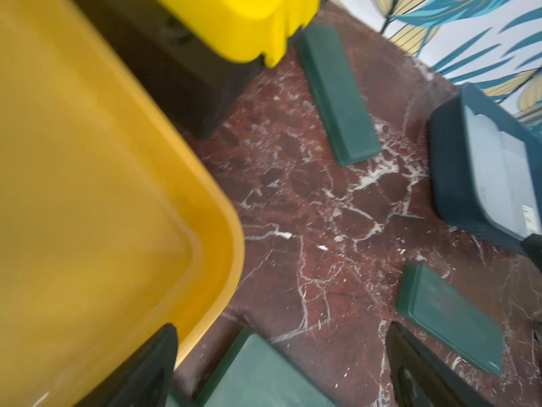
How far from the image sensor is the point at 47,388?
163 millimetres

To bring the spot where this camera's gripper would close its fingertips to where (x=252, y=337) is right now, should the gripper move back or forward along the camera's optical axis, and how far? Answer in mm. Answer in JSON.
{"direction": "forward", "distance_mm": 101}

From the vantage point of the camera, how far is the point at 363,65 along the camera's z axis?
0.393 meters

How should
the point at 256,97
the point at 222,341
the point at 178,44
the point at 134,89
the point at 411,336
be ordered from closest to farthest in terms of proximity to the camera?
1. the point at 411,336
2. the point at 178,44
3. the point at 134,89
4. the point at 222,341
5. the point at 256,97

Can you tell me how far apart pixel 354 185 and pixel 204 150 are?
0.681 ft

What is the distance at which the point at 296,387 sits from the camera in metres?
0.202

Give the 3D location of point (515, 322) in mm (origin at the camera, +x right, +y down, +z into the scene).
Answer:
(461, 210, 408)

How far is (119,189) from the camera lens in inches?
8.02

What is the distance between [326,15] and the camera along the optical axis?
1.255 feet

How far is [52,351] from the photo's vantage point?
16.7 cm

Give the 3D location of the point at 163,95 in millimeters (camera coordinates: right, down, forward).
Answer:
(-94, -89, 204)

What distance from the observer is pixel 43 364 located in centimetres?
16.4

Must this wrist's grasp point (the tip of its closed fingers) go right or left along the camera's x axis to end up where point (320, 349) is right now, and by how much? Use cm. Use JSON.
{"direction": "right", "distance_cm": 5.0}

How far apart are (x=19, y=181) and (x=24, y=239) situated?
4.1cm

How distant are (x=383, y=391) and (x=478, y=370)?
0.670 ft

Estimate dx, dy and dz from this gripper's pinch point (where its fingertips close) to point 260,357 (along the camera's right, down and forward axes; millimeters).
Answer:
(-13, 73, 99)

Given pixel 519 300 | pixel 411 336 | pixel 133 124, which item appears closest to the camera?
pixel 411 336

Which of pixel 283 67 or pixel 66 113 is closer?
pixel 66 113

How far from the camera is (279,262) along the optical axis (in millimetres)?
250

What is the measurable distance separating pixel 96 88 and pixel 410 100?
0.487m

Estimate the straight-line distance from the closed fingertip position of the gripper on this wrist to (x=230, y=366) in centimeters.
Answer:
12.1

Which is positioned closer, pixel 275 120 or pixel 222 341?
pixel 222 341

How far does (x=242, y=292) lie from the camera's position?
0.745 ft

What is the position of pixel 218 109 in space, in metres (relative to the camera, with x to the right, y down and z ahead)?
(-0.043, -0.073, 0.191)

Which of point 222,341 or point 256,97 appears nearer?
point 222,341

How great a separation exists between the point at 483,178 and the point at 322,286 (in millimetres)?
354
